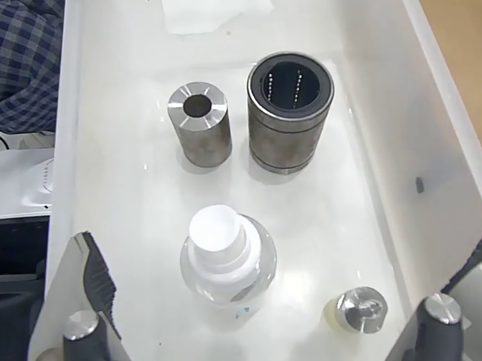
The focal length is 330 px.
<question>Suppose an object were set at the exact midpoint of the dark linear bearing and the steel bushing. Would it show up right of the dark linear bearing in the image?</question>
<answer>no</answer>
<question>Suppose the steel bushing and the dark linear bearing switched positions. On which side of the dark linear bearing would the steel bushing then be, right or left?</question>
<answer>right</answer>
